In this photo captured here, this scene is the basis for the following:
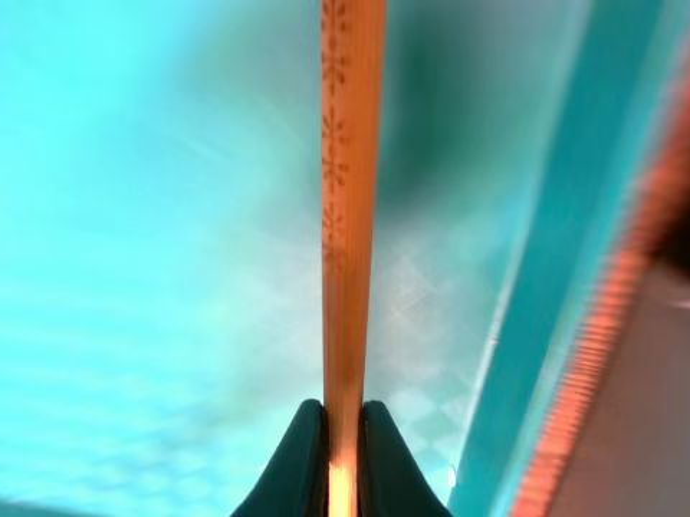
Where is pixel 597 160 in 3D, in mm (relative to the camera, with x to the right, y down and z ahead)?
(57, -22, 105)

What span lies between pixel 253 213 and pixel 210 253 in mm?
19

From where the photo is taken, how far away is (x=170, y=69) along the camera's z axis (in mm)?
110

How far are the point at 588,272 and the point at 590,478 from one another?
8.0 centimetres

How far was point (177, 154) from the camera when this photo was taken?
120mm

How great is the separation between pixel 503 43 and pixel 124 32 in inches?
3.37

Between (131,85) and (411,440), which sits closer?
(131,85)

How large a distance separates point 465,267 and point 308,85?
0.061 meters

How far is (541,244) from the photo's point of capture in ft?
0.385

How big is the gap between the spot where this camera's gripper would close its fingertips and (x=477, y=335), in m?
0.056

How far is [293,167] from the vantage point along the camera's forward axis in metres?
0.118

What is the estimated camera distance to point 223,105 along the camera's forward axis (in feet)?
0.369

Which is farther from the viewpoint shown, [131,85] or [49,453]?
[49,453]

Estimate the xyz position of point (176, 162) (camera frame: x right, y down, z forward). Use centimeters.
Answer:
(-4.4, -2.5, 12.1)

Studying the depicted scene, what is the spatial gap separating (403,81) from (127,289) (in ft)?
0.332

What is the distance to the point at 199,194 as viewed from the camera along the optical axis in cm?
12.4

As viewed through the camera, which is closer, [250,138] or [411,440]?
[250,138]

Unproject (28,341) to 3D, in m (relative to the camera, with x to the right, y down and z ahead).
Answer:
(-0.109, 0.028, 0.159)

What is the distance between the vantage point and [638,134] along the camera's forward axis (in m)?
0.102

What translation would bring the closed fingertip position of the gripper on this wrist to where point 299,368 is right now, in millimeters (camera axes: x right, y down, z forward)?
(-13, 0, 53)

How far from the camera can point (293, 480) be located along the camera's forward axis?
0.063 meters

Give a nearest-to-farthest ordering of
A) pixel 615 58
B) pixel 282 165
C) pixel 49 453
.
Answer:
1. pixel 615 58
2. pixel 282 165
3. pixel 49 453

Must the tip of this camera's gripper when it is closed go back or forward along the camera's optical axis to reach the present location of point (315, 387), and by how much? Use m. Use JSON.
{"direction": "forward", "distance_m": 0.056}

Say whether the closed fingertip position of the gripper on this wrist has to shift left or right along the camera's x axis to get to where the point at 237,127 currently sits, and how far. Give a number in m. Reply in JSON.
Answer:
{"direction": "left", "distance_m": 0.025}

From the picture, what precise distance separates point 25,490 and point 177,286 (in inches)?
5.66

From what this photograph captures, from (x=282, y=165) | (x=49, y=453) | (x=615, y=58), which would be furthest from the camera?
(x=49, y=453)

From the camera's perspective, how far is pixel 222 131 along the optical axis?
0.115 m
